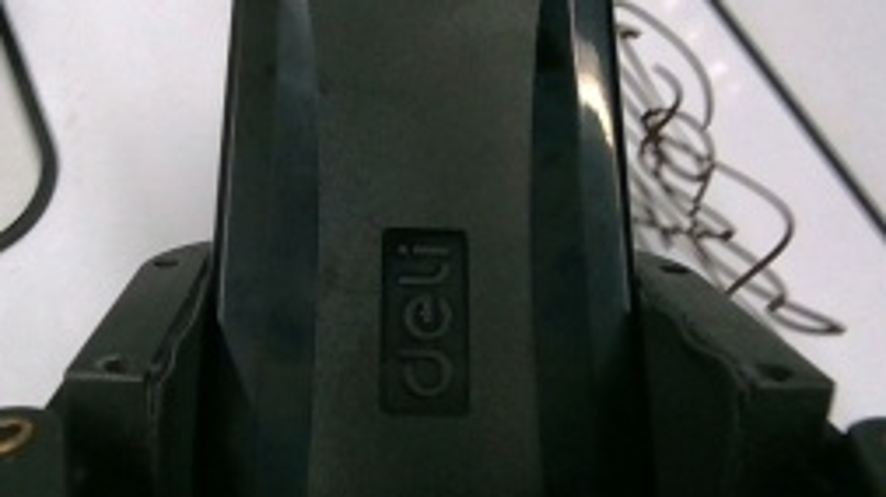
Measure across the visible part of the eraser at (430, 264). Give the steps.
Real size ≈ 4.2 cm
Edges: (218, 264), (628, 264)
Apparent size = 628 - 218 = 410 px
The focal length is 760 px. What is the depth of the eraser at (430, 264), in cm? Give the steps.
Distance from the camera = focal length * real size / apparent size = 760 * 4.2 / 410 = 7.8 cm
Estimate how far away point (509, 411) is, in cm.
7.4
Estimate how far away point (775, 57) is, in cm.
18.7
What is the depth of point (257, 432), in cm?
7.4
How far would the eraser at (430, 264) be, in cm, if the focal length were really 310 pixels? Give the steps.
Distance from the camera = focal length * real size / apparent size = 310 * 4.2 / 410 = 3.2 cm
